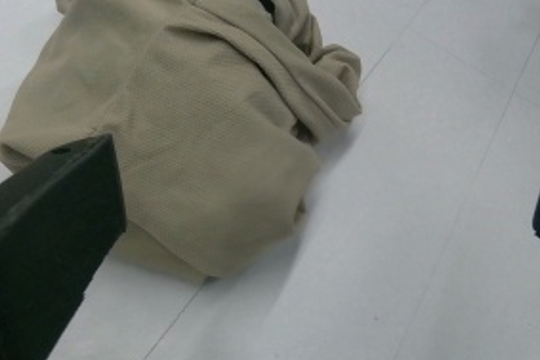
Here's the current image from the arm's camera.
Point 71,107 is 5 cm above the table.
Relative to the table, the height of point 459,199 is 0 cm.
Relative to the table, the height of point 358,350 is 0 cm.
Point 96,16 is 7 cm above the table.
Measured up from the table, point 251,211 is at 5 cm.
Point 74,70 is 5 cm above the table.
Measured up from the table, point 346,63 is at 3 cm.
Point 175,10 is 8 cm above the table.
